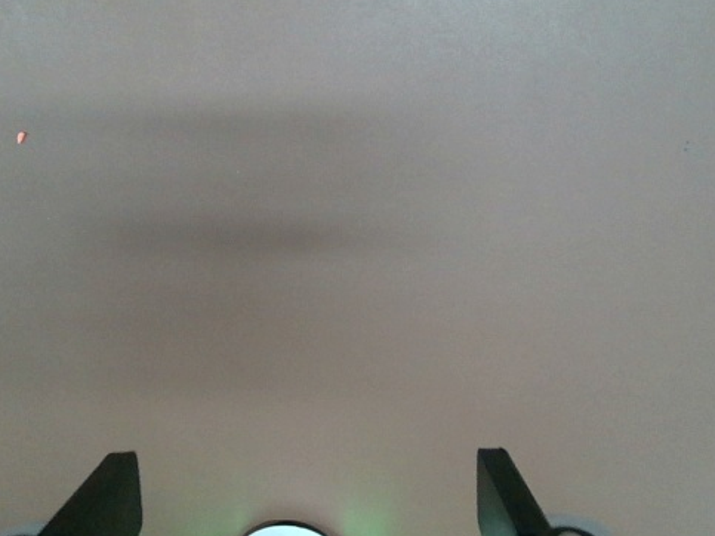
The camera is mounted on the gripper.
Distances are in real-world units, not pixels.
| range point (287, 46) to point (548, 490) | 59.4 cm |
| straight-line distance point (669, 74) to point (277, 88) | 36.9 cm |
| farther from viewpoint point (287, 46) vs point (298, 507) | point (298, 507) |
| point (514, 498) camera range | 12.4 cm |
